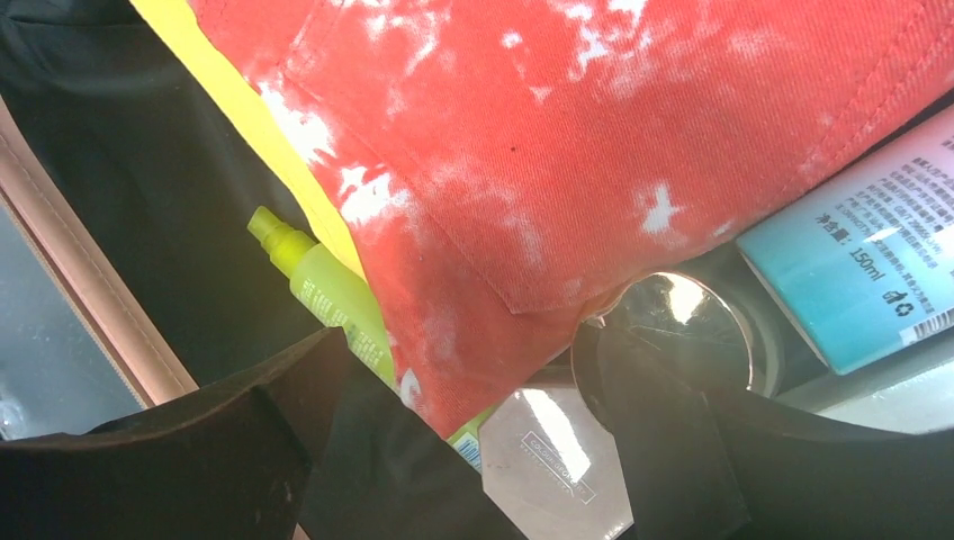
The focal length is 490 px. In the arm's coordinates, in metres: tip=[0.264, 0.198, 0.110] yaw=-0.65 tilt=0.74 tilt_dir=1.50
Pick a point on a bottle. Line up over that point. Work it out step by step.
Bottle: pixel (849, 255)
Spot straight below the gripper: (490, 322)
Error right in the image ≈ 0.092 m
Error up in the image ≈ 0.033 m
Image right, in the arm's axes = (cos(yaw), sin(yaw)) = (cos(-0.65), sin(-0.65)) = (0.796, -0.605)
Image up, in the arm's axes = (-sin(yaw), cos(yaw)) = (0.605, 0.796)
Move = error right × image right + error up × image up = 0.092 × (0.796, -0.605) + 0.033 × (0.605, 0.796) = (0.093, -0.029) m
Goal = tip + move = (0.264, 0.198) + (0.093, -0.029) = (0.357, 0.169) m
Distance to move = √(0.093² + (-0.029)²) = 0.097 m
Lined up before moving (within 0.02 m)? 0.097 ≥ 0.02, so no
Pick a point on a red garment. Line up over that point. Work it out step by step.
Red garment: pixel (545, 141)
Spot straight below the gripper: (490, 322)
Error right in the image ≈ 0.014 m
Error up in the image ≈ 0.059 m
Image right, in the arm's axes = (cos(yaw), sin(yaw)) = (cos(-0.65), sin(-0.65)) = (0.796, -0.605)
Image up, in the arm's axes = (-sin(yaw), cos(yaw)) = (0.605, 0.796)
Move = error right × image right + error up × image up = 0.014 × (0.796, -0.605) + 0.059 × (0.605, 0.796) = (0.047, 0.038) m
Goal = tip + move = (0.264, 0.198) + (0.047, 0.038) = (0.311, 0.236) m
Distance to move = √(0.047² + 0.038²) = 0.060 m
Lined up before moving (within 0.02 m)? 0.060 ≥ 0.02, so no
